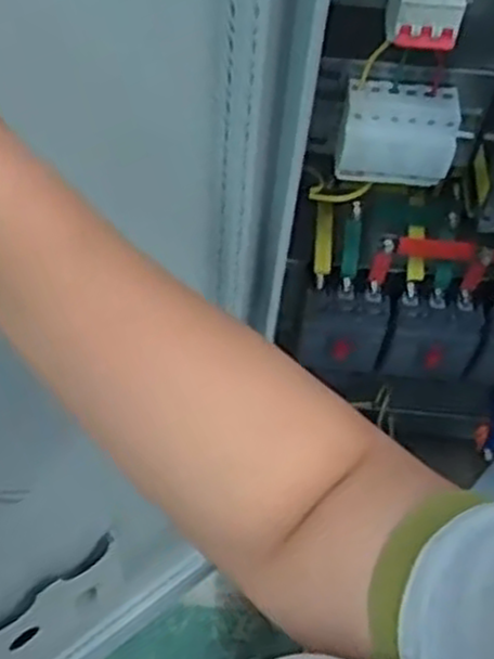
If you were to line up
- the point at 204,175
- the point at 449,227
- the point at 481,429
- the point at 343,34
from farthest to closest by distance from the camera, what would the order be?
the point at 481,429 → the point at 449,227 → the point at 343,34 → the point at 204,175

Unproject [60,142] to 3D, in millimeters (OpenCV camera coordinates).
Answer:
(-133, -133, 579)

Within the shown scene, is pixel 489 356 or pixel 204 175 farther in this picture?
pixel 489 356

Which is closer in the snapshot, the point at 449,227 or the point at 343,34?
the point at 343,34

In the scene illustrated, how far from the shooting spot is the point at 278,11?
19.96 inches

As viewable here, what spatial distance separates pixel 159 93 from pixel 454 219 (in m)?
0.54

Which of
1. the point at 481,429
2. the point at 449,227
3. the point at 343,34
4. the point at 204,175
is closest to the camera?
the point at 204,175

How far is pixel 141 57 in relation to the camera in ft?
1.72

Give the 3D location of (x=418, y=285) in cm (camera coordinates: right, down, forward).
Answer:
(21.2, -5.6, 104.1)

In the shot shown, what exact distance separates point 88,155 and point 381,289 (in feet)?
1.78

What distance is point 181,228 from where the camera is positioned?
2.095 feet

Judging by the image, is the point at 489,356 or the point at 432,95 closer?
the point at 432,95

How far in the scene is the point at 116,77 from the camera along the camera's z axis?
21.16 inches

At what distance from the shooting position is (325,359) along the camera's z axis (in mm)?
1078

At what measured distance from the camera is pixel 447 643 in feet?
0.90

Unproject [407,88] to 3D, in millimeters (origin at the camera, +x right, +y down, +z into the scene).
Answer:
(160, -241, 820)

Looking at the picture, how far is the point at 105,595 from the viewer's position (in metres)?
1.01

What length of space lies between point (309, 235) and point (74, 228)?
2.414 ft

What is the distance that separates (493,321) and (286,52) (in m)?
0.58

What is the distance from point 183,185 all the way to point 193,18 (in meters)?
0.14

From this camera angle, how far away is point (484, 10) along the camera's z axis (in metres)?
0.81

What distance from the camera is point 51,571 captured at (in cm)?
90.1

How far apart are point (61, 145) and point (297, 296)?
0.50m
